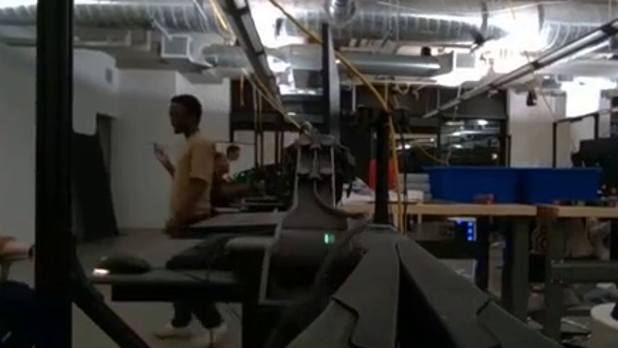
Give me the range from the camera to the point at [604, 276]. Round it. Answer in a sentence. Measured from the camera, the point at [604, 276] is 222 cm away.
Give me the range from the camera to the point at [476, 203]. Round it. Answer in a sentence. Measured from the camera, the point at [476, 203] is 236 cm away.
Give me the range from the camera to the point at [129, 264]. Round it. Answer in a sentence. Measured from the camera, the point at [129, 264] is 118 cm away.
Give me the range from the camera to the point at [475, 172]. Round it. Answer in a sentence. Measured from the camera, the point at [475, 172] is 248 cm away.
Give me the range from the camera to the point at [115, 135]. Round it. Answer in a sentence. Measured from the camera, the point at [115, 135] is 575 cm away.
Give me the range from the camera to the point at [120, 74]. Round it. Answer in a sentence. Measured from the camera, the point at [120, 74] is 583 cm away.
